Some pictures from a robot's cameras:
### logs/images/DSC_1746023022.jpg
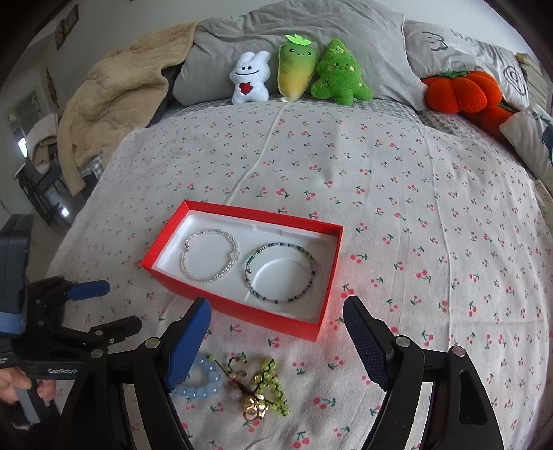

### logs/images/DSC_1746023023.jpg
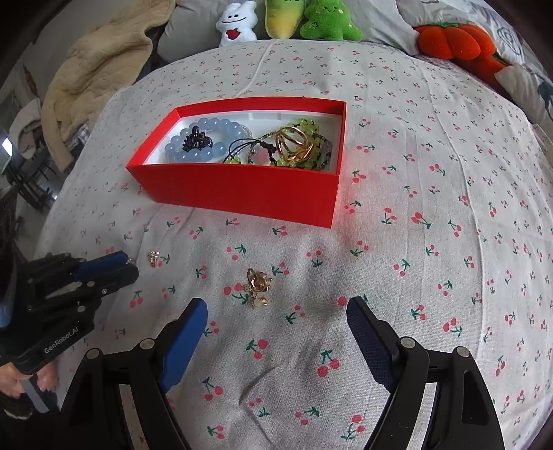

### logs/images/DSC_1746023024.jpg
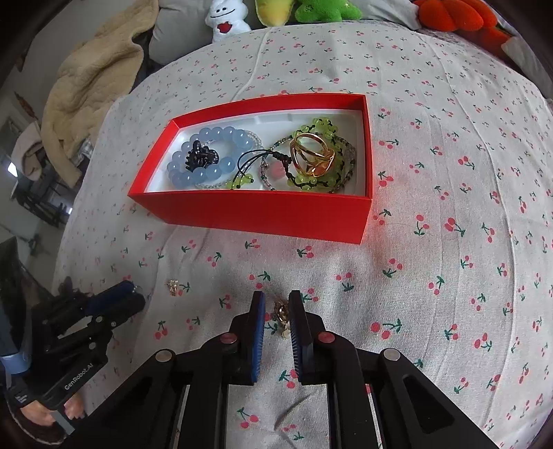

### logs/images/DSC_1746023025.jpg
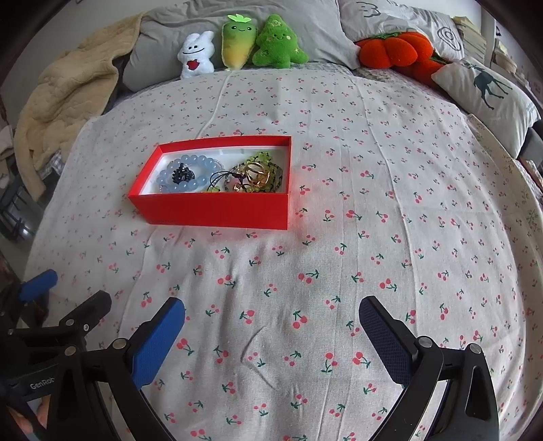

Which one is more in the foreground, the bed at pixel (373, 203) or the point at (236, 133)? The bed at pixel (373, 203)
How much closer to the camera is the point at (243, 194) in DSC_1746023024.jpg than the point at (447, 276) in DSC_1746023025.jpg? 64 millimeters
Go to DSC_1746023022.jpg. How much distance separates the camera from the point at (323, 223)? 182 millimeters
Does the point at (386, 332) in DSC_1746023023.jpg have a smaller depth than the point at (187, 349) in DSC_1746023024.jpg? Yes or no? Yes
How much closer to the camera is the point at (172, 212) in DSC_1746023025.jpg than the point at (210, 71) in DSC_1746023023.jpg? 92 millimeters
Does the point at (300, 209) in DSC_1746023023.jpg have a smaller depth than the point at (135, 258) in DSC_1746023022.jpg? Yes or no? Yes
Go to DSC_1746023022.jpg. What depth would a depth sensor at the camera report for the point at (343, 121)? 325 millimeters
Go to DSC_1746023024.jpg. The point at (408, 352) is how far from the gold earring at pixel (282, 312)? 84 millimeters
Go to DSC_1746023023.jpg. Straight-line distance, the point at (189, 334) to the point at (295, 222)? 106 millimeters
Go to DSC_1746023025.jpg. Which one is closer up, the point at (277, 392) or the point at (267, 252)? The point at (277, 392)
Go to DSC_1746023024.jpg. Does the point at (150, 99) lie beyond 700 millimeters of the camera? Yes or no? No
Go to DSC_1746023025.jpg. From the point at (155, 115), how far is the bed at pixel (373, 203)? 474 millimeters
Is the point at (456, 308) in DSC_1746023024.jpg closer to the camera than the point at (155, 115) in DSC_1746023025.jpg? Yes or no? Yes
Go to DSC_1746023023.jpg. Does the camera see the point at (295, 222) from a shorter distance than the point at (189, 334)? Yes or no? No
